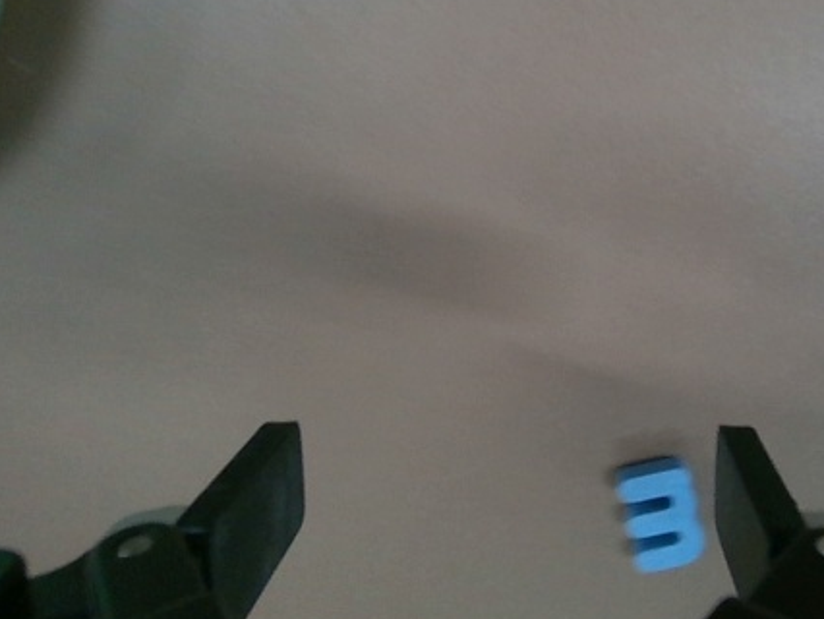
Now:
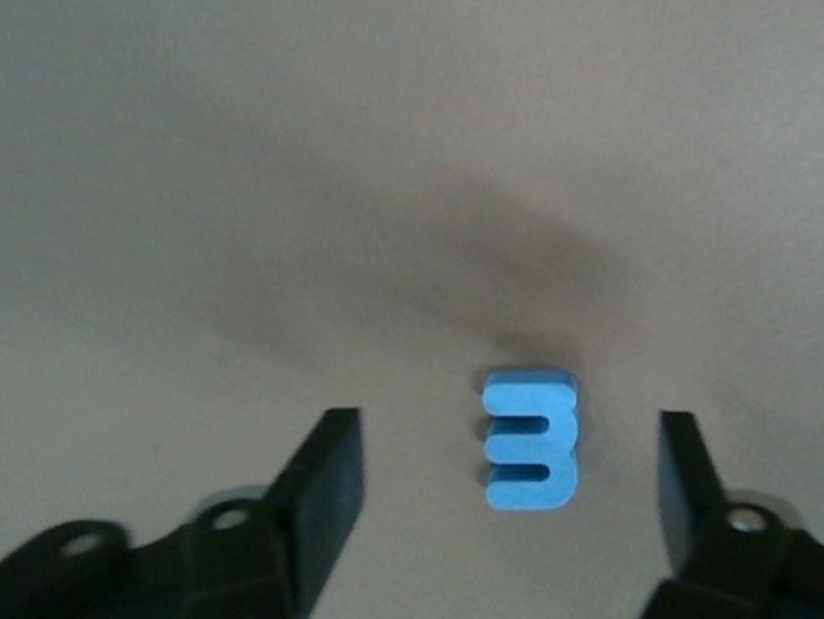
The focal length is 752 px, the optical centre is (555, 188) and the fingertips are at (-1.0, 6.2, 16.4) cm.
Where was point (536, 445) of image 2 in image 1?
[666, 518]
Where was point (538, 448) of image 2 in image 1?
[668, 519]
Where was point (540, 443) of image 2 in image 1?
[669, 516]
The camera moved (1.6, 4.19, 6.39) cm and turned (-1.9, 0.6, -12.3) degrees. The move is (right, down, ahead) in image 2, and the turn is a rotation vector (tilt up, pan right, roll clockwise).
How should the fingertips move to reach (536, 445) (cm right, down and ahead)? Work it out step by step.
Same point in image 1: (666, 518)
Lens distortion: small
With the camera's turn undone = (666, 518) rotated by (1.9, -0.6, 12.3) degrees = (587, 503)
Disparity in y = 503 − 445 = 58 px
Pixels from centre = 503 − 188 = 315 px
Depth = (focal length × move down − pixels from centre × move ahead) ÷ disparity = (752 × 4.19 − 315 × 6.39) ÷ 58 = (3150.88 − 2012.85) ÷ 58 = 1138.03 ÷ 58 = 19.6 cm
Right of the camera = (x − centre x) × depth ÷ focal length = (536 − 555) × 19.6 ÷ 752 = -0.5 cm
Down from the camera = (y − centre y) × depth ÷ focal length = (445 − 188) × 19.6 ÷ 752 = 6.7 cm
Offset = (right, down, depth) − fingertips = (-0.5, 6.7, 19.6) − (-1.0, 6.2, 16.4) = (0.5, 0.5, 3.2) cm
Between the fingers? no
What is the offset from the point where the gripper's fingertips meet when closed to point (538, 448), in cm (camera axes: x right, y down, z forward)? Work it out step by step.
Same point in image 1: (668, 519)
Lens distortion: small
With the camera's turn undone = (668, 519) rotated by (1.9, -0.6, 12.3) degrees = (589, 505)
Disparity in y = 505 − 448 = 57 px
Pixels from centre = 505 − 188 = 317 px
Depth = (focal length × move down − pixels from centre × move ahead) ÷ disparity = (752 × 4.19 − 317 × 6.39) ÷ 57 = (3150.88 − 2025.63) ÷ 57 = 1125.25 ÷ 57 = 19.7 cm
Right of the camera = (x − centre x) × depth ÷ focal length = (538 − 555) × 19.7 ÷ 752 = -0.4 cm
Down from the camera = (y − centre y) × depth ÷ focal length = (448 − 188) × 19.7 ÷ 752 = 6.8 cm
Offset = (right, down, depth) − fingertips = (-0.4, 6.8, 19.7) − (-1.0, 6.2, 16.4) = (0.6, 0.6, 3.3) cm
Between the fingers? no
